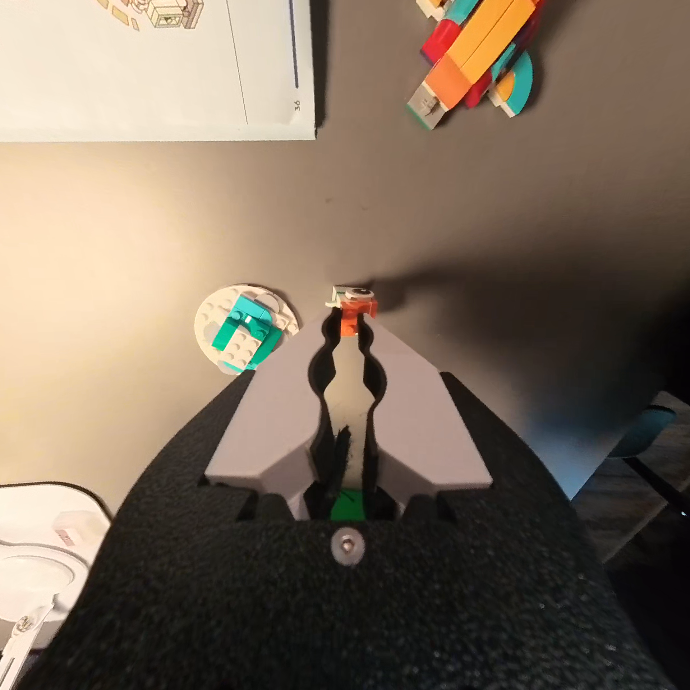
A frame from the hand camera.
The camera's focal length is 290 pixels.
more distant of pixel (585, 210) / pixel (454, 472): Pixel (585, 210)
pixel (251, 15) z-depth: 11.3 cm
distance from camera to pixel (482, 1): 10.5 cm
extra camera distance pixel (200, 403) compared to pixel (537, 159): 5.6 cm
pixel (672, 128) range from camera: 15.2 cm
